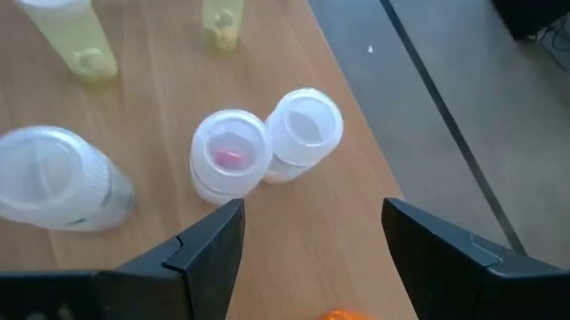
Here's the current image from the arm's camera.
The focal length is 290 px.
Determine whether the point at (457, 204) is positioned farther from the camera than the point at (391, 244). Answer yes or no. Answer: Yes.
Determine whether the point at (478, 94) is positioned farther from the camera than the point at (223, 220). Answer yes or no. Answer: Yes.
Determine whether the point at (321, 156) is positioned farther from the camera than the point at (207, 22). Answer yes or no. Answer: No.
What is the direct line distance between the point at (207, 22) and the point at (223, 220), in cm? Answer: 13.5
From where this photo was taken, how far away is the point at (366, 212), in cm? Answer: 19.6
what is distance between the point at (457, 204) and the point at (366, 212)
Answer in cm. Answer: 156.6
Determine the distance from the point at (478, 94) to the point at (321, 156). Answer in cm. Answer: 208.2
